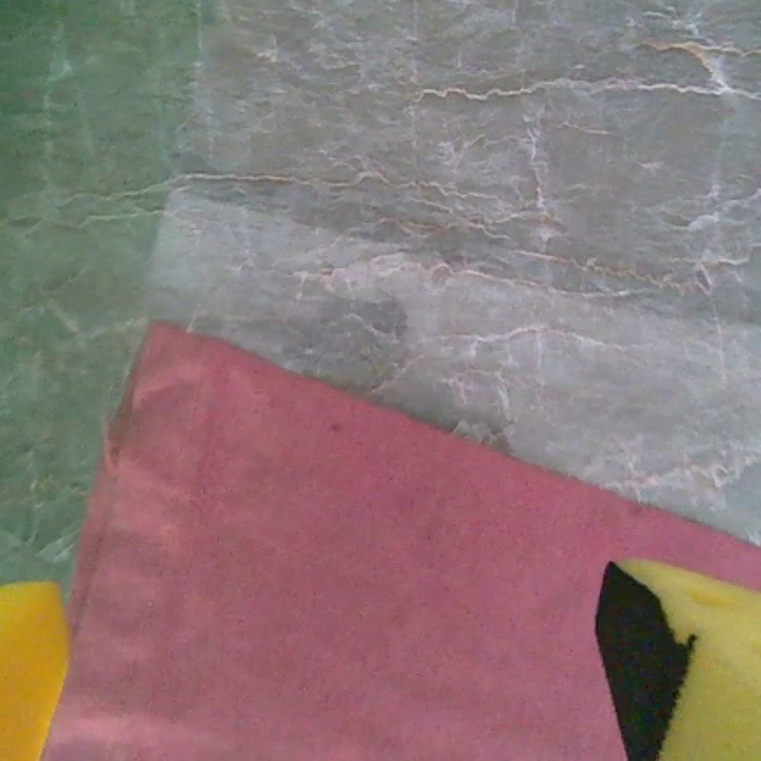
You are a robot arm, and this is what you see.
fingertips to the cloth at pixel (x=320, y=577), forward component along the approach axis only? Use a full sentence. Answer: Moving straight along its axis, the tool tip reaches the level of the cloth after 5.3cm.
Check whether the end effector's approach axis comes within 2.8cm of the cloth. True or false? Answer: False.
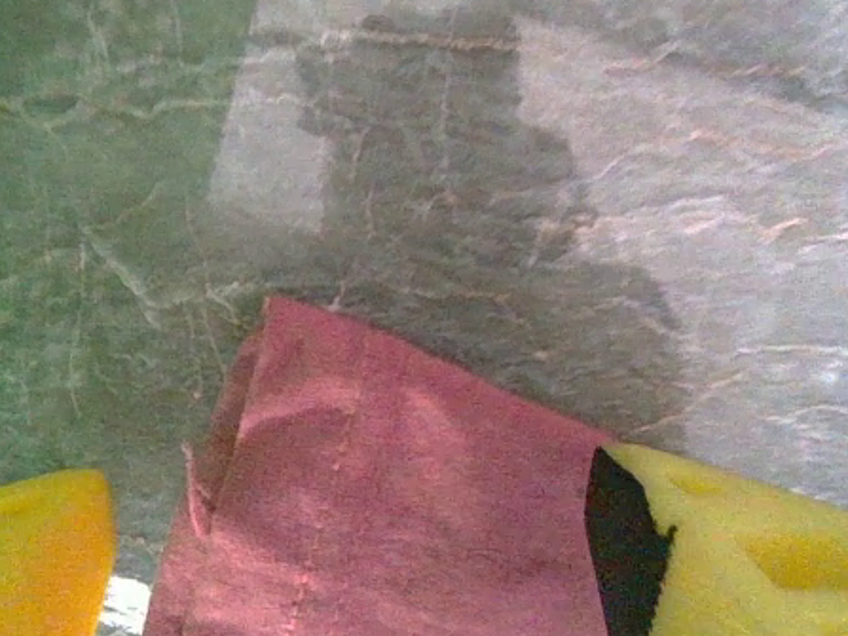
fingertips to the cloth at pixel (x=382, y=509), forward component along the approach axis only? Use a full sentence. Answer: Moving straight along its axis, the tool tip reaches the level of the cloth after 0.6cm.
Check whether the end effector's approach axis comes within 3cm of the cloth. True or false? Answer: True.
